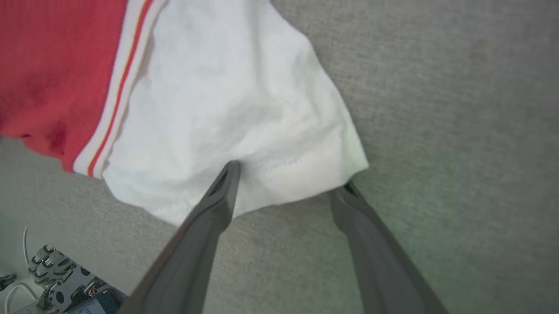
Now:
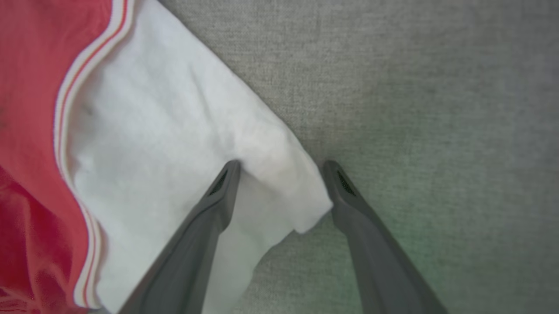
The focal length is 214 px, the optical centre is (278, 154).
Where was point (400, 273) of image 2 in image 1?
on the gripper
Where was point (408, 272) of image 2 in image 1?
on the gripper
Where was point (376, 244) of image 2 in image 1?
on the gripper
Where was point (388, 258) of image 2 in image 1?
on the gripper
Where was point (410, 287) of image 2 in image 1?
on the gripper
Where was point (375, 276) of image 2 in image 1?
on the gripper
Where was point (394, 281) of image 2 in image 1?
on the gripper
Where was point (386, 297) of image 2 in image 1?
on the gripper
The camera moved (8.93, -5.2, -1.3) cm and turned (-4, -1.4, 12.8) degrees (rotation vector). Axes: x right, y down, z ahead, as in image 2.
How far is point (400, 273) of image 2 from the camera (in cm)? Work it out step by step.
Same point in image 1: it moves with the camera, so can't triangulate
Estimated depth: about 5.9 cm
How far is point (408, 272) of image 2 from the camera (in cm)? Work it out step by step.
Same point in image 1: it moves with the camera, so can't triangulate
Estimated depth: about 5.9 cm
